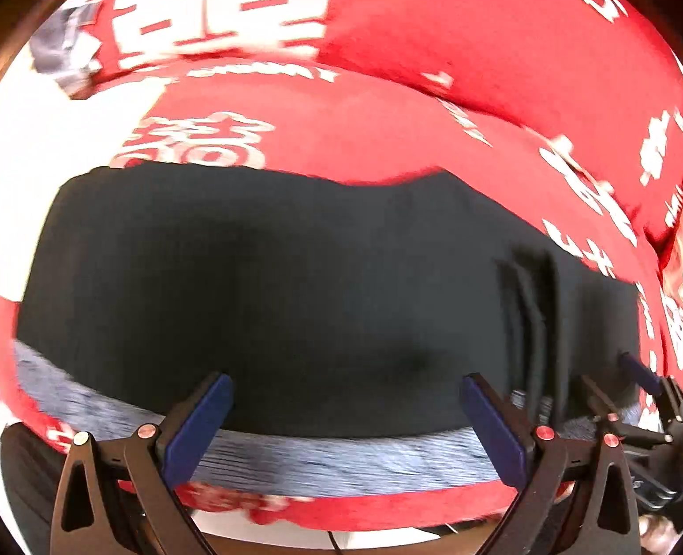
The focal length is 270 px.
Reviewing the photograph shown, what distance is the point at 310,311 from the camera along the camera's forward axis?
0.130m

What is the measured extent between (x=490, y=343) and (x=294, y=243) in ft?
0.416

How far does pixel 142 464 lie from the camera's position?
0.045m

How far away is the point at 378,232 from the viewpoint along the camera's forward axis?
15.3 centimetres

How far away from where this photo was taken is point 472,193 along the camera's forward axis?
0.172 meters

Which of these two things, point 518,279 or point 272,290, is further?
point 518,279

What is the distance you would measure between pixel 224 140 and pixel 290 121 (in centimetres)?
7.6

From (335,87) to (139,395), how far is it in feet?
1.220

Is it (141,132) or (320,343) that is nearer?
(320,343)

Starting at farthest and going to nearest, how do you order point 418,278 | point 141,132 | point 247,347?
point 141,132 → point 418,278 → point 247,347

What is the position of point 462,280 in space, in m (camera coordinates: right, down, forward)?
(0.071, 0.001, 0.150)

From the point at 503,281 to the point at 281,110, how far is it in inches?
10.51

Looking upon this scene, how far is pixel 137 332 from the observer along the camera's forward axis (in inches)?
4.19

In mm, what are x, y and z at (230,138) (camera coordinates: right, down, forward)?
(-100, -127, 209)

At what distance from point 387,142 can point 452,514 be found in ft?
1.069

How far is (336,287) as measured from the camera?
0.136m

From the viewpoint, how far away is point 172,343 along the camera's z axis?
4.36 inches

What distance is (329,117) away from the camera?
10.54 inches

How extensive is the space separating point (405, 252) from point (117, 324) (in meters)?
0.163

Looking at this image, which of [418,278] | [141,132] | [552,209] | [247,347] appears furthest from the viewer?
[552,209]

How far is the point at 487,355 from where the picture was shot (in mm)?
140

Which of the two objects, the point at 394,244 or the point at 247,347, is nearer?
the point at 247,347

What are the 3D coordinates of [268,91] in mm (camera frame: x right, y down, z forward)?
(-85, -218, 257)
